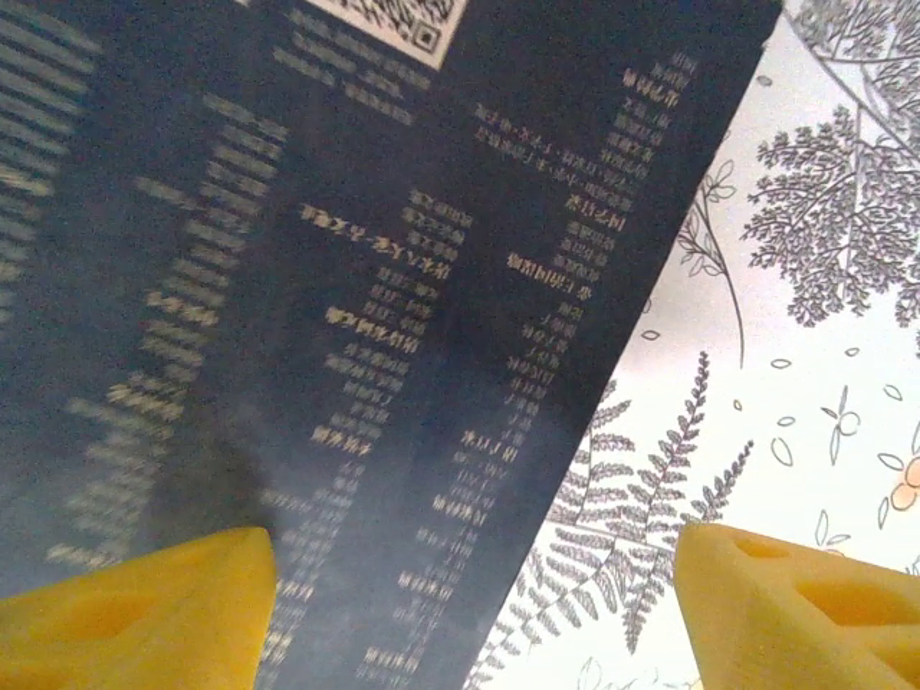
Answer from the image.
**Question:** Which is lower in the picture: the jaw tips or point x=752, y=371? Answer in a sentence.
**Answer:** In the picture, the jaw tips appear lower than point x=752, y=371.

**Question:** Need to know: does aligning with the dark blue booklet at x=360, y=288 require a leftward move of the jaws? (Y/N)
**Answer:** Y

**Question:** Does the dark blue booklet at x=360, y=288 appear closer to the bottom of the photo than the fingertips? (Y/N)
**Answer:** N.

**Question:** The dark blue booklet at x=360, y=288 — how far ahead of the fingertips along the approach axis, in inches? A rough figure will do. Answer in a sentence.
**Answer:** Along where the gripper points, the separation between its tips and the dark blue booklet at x=360, y=288 is 1 in.

